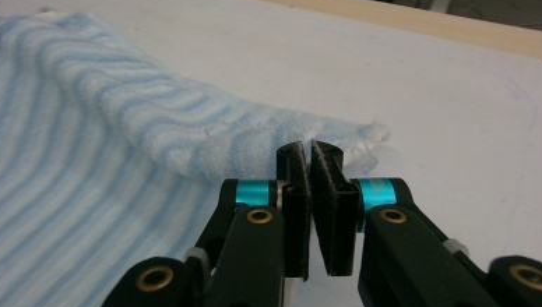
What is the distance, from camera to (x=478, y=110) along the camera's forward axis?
17.9cm

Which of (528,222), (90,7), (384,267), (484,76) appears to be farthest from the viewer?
(90,7)

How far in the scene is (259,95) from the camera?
0.685ft

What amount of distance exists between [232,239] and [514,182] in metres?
0.156

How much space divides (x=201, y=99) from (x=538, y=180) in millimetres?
188

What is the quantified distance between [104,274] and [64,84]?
123 millimetres

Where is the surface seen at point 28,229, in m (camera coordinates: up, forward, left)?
(-0.040, 0.161, 0.129)

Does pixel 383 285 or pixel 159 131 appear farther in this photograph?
pixel 159 131

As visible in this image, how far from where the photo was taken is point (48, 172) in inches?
6.85

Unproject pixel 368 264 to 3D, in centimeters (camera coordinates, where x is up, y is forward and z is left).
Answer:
(-2.6, 7.1, -2.3)

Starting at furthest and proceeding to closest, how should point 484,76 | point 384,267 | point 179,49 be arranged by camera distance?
1. point 179,49
2. point 484,76
3. point 384,267

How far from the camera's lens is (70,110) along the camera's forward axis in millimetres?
188

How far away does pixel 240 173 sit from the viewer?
0.131 metres

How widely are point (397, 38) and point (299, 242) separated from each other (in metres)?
0.210

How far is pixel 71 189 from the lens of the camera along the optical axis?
0.168m

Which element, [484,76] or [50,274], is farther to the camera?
[484,76]

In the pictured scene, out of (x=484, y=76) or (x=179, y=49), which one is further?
(x=179, y=49)

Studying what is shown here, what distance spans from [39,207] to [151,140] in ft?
0.243

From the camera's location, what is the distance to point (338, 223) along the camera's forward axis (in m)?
0.077

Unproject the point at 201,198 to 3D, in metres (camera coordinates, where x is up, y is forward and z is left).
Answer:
(-0.021, 0.143, 0.032)

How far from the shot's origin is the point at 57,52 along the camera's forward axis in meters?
0.197

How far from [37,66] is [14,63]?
1.5 centimetres

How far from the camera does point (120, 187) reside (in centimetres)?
16.1
